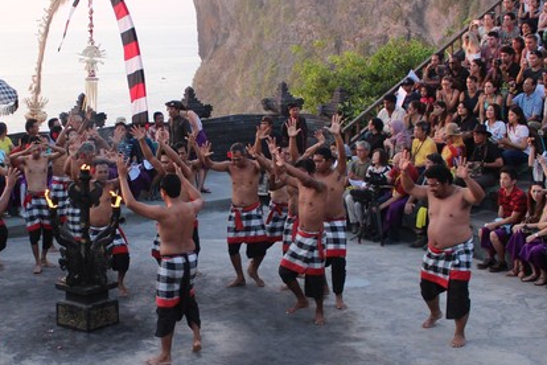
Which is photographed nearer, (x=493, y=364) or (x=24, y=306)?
(x=493, y=364)

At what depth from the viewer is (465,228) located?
9201 mm

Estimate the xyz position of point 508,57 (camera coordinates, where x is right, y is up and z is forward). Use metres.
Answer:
(3.39, 1.81, 14.63)

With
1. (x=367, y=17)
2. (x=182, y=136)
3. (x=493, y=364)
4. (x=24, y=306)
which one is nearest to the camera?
(x=493, y=364)

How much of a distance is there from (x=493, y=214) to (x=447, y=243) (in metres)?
4.14

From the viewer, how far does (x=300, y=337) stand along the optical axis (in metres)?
9.25

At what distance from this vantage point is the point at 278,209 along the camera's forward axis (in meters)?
11.2

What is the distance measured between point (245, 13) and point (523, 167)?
169 ft

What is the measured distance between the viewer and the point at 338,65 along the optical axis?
105 feet

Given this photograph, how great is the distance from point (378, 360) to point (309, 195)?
198 centimetres

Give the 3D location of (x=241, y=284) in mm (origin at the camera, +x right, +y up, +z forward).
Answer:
(-364, -1150, 11025)

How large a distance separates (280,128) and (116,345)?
31.7 ft

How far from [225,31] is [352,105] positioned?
40933 millimetres

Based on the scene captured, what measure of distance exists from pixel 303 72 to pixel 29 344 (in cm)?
2573

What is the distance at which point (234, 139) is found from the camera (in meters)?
19.2

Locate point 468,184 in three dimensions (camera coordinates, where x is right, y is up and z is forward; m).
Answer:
(1.74, -0.02, 8.95)

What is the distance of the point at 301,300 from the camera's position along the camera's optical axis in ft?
33.0

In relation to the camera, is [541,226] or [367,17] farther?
[367,17]

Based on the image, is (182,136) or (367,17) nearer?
(182,136)

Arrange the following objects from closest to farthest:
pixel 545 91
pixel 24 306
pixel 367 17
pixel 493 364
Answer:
pixel 493 364, pixel 24 306, pixel 545 91, pixel 367 17

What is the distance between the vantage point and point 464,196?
29.9 feet

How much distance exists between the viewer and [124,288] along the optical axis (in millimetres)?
10757

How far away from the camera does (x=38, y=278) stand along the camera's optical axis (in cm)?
1133
